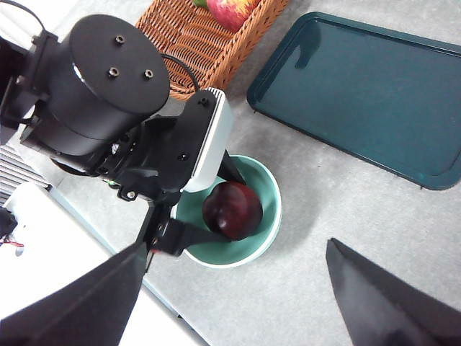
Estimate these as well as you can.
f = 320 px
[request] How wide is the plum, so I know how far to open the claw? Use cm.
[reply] 5.9 cm
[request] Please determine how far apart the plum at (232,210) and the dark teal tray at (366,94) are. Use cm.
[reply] 21.4 cm
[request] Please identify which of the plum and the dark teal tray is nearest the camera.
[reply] The plum
